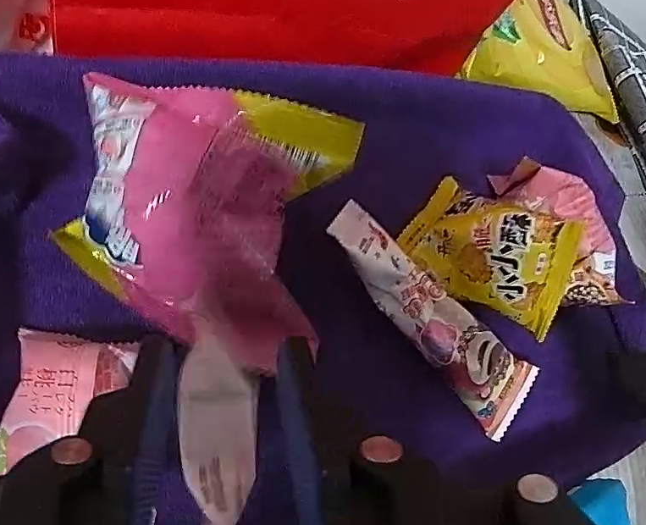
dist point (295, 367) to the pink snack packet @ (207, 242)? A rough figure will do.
63 millimetres.

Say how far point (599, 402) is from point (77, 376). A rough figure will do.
251 millimetres.

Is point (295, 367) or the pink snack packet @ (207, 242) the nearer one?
Point (295, 367).

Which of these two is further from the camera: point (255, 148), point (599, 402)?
Point (599, 402).

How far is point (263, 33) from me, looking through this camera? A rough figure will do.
222 millimetres.

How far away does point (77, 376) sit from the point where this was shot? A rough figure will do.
145 millimetres.

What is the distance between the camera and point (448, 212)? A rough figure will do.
235 millimetres.

